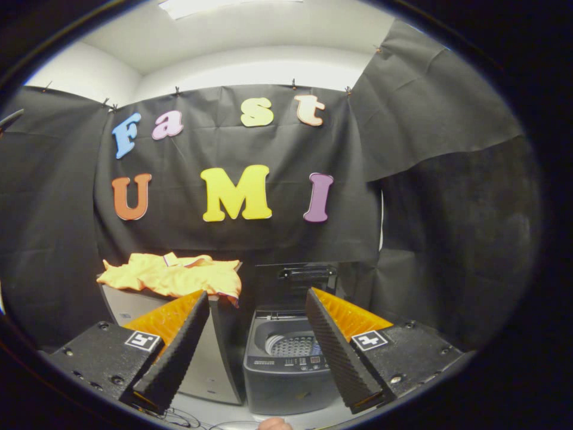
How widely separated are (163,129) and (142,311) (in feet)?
3.643

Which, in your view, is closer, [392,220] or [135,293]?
[135,293]

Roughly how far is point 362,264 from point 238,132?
105.2 cm

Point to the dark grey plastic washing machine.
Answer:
(285, 370)

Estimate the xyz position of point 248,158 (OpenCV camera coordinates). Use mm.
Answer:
(-189, -335, 941)

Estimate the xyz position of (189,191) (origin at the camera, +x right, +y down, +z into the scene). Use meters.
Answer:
(-0.496, -0.143, 0.897)

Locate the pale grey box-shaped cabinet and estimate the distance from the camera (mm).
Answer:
(207, 352), 337 mm

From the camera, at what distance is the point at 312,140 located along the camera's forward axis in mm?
981

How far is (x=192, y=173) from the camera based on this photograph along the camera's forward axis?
0.896m

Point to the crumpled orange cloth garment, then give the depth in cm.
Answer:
[174, 276], 39.7 cm

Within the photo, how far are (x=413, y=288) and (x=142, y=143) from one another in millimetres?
1741

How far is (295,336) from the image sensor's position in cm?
47.7

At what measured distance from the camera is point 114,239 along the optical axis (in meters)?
0.803

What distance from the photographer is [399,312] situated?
70.2cm

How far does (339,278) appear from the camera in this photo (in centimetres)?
98.5

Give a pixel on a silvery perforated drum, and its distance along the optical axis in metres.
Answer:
(293, 345), 0.428 metres

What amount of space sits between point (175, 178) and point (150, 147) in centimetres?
31.8

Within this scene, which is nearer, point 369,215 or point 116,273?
point 116,273

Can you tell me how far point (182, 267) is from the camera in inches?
18.57

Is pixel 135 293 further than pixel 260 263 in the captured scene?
No

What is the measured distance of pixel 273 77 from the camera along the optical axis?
0.968m
